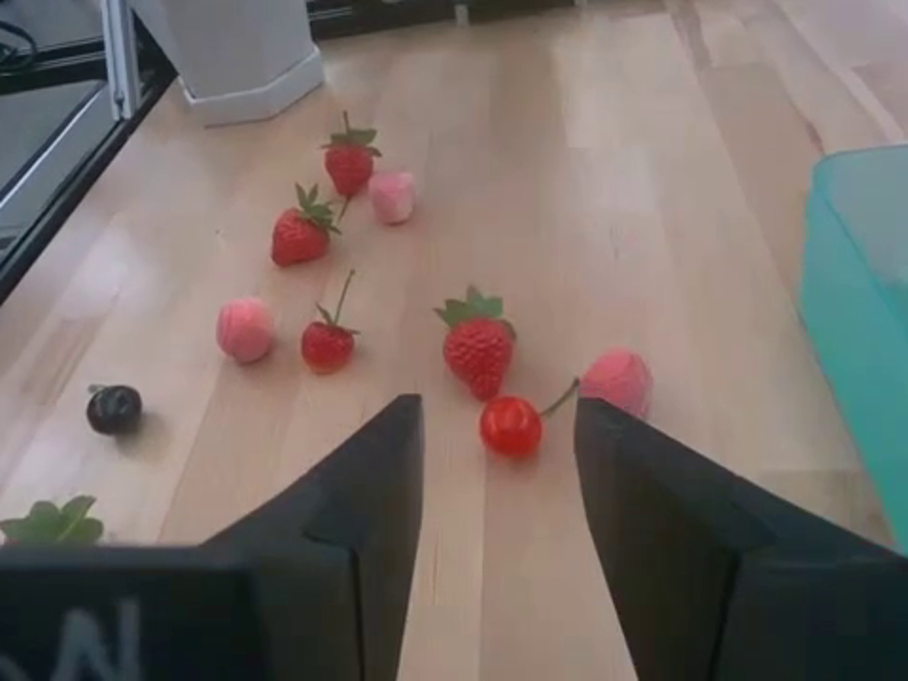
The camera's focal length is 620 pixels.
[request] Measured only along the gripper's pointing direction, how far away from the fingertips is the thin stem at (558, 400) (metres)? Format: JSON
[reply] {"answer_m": 0.151}
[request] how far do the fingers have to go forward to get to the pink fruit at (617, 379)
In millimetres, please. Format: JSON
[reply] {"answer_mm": 130}
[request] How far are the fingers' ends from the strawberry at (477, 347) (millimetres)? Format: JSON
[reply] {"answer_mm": 161}
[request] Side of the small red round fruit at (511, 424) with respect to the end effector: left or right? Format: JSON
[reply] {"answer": "right"}
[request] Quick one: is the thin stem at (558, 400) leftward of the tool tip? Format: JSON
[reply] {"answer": false}
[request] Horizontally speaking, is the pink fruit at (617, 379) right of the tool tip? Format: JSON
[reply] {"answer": true}
